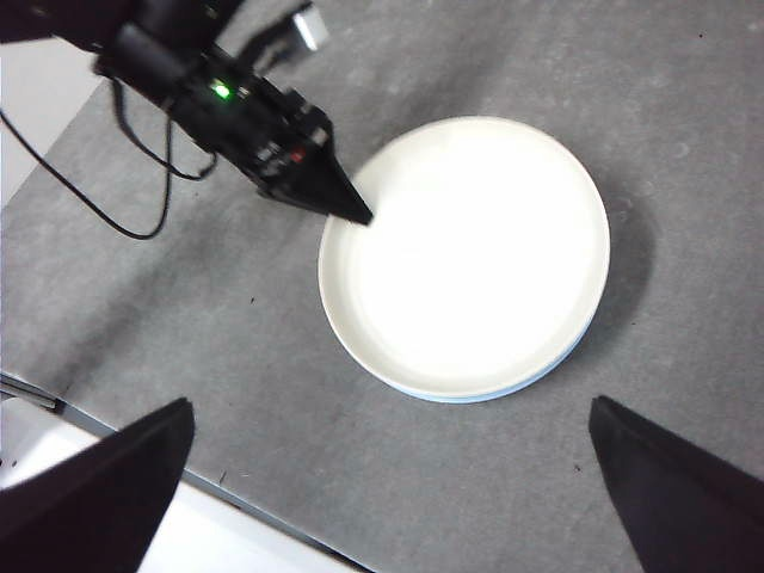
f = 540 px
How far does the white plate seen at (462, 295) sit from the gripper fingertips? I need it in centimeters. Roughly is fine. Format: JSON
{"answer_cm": 29}
